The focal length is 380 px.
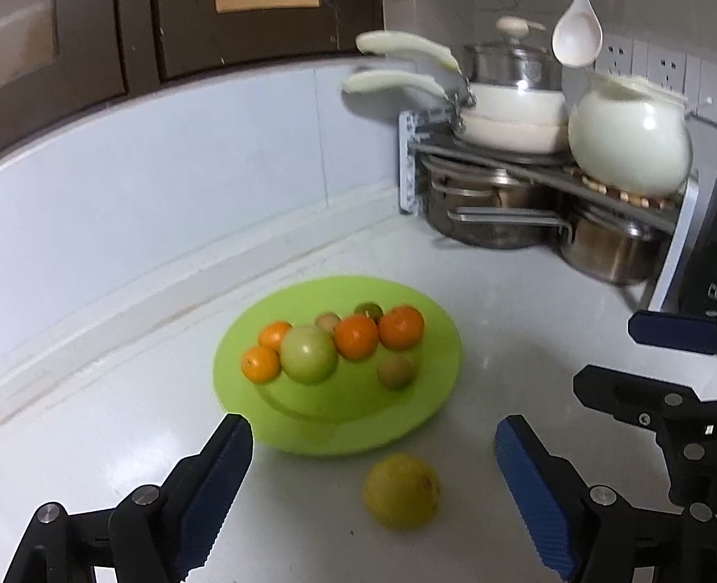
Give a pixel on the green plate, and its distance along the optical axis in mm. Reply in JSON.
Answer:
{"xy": [428, 394], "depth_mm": 280}

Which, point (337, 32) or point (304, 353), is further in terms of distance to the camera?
point (337, 32)

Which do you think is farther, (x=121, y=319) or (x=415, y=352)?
(x=121, y=319)

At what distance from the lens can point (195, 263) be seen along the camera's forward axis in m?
0.42

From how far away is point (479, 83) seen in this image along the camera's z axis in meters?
0.42

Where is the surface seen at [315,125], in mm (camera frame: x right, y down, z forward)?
(-57, -214, 451)

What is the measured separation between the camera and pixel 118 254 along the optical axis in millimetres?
350

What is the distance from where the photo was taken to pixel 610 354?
31.4cm

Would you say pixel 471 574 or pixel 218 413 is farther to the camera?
pixel 218 413

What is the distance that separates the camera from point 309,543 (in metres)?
0.20

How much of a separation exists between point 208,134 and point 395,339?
295 mm

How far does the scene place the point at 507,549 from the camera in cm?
18.3

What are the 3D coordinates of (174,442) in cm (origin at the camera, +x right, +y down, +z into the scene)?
(-15.6, 12.3, 27.1)

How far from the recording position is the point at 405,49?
388mm

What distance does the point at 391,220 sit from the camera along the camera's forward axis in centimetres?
58.1

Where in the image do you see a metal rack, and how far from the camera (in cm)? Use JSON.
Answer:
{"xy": [501, 161], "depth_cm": 41.4}

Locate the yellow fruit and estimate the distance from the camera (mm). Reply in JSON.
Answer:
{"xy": [401, 491], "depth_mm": 188}

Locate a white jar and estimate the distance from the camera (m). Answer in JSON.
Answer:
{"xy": [629, 142], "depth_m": 0.284}

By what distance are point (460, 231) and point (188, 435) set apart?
408 mm

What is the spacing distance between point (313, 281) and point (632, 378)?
341mm

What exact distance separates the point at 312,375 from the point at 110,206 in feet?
0.90
